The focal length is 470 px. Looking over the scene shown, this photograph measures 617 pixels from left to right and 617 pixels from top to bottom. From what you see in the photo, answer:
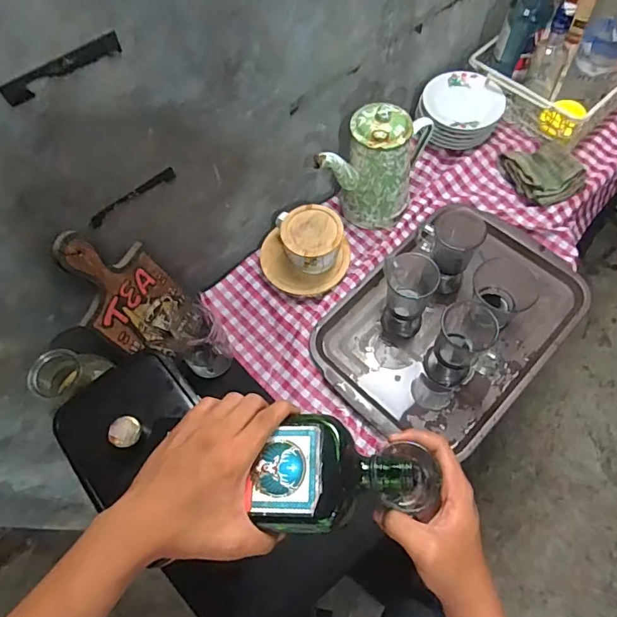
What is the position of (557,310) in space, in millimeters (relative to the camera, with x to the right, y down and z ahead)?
(416, 4, 780)

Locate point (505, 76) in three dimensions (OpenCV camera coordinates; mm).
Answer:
(373, -440, 886)

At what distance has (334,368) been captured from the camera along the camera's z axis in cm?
76.2

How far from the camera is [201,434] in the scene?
1.215 ft

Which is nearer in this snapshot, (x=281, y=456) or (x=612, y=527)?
(x=281, y=456)

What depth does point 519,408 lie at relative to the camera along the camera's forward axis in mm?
1456

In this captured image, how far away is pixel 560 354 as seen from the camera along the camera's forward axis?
1.533m

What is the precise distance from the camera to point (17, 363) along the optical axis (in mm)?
666

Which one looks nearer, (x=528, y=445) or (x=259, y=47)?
(x=259, y=47)

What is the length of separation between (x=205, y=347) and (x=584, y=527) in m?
1.198

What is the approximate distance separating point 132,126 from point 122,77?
2.35 inches

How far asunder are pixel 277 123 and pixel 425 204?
13.10 inches

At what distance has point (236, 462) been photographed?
0.351 metres

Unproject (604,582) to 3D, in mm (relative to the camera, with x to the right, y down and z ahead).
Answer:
(780, 723, 1232)

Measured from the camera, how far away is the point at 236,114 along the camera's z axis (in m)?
0.643

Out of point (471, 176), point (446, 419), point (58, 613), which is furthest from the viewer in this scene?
point (471, 176)

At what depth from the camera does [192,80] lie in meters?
0.562

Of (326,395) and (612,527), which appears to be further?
(612,527)

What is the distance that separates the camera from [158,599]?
1.163 metres

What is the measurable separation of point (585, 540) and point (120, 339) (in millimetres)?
1332

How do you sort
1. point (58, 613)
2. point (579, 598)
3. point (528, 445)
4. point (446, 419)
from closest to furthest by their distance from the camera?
point (58, 613) < point (446, 419) < point (579, 598) < point (528, 445)

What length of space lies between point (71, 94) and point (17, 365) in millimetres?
399

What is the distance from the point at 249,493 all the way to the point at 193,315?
45.3 centimetres
